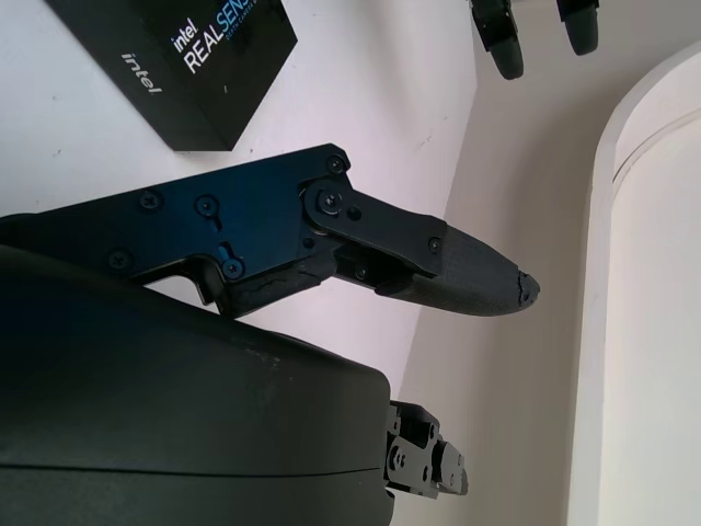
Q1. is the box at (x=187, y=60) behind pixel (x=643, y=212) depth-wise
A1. No.

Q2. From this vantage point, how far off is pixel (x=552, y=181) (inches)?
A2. 36.7 inches.

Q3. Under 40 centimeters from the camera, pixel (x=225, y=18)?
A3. Yes.

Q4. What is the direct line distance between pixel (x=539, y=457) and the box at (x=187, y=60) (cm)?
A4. 75.3 centimeters.

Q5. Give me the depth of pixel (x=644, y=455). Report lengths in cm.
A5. 66.4 centimeters.

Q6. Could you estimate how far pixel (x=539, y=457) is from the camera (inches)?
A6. 27.6 inches.

